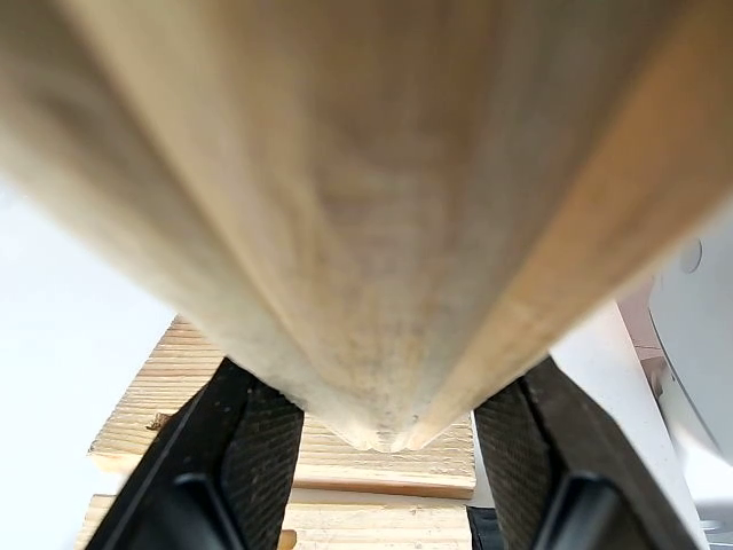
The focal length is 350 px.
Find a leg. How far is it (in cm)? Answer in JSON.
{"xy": [378, 194], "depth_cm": 3.8}
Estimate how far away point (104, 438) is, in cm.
17.6
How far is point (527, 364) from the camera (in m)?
0.063
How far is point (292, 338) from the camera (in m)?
0.057
